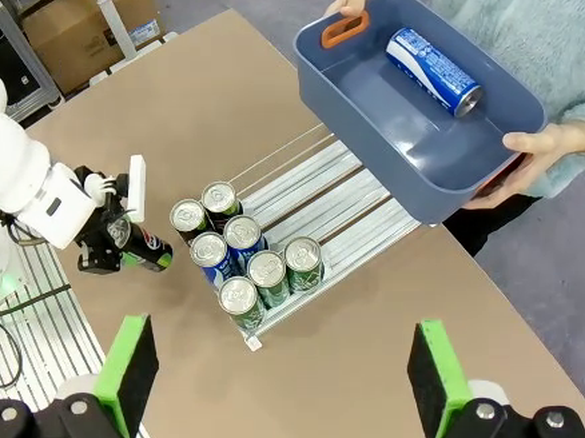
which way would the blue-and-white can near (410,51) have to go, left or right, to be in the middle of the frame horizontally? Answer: left
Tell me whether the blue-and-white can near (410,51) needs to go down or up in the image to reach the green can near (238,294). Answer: down
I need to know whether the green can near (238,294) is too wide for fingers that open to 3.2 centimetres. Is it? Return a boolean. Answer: true
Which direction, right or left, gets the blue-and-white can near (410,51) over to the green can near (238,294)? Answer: left
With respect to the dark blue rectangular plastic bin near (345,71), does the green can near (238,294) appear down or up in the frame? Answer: down
